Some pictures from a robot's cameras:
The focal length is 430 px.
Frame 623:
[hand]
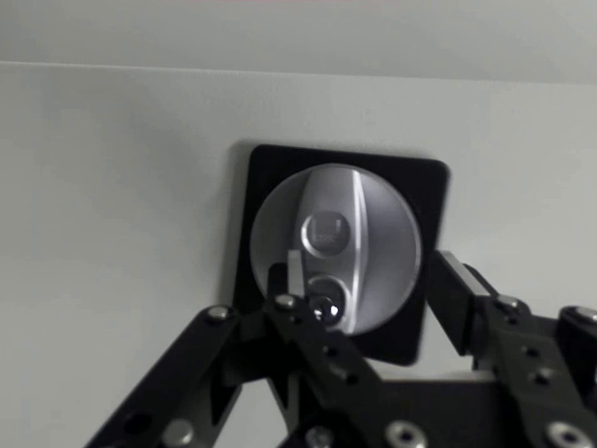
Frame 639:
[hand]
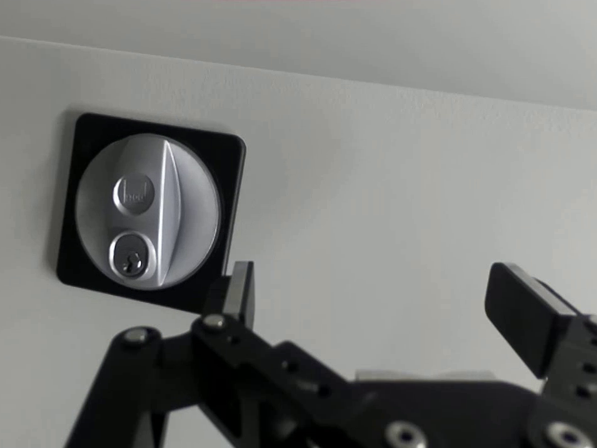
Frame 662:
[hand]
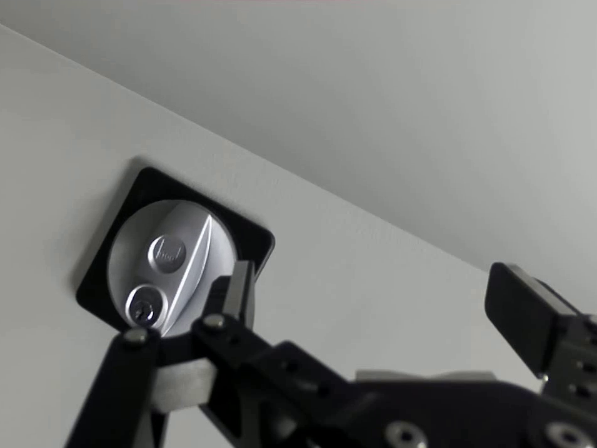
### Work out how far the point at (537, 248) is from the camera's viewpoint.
14.0 in

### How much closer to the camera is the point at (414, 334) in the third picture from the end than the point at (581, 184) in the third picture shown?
6.3 in

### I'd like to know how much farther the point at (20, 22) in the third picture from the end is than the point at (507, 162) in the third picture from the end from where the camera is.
10.5 in

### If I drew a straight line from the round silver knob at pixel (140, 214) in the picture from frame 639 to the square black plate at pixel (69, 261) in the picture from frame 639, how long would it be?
2.2 in

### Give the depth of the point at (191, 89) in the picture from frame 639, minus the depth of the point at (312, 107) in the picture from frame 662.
-7.5 in

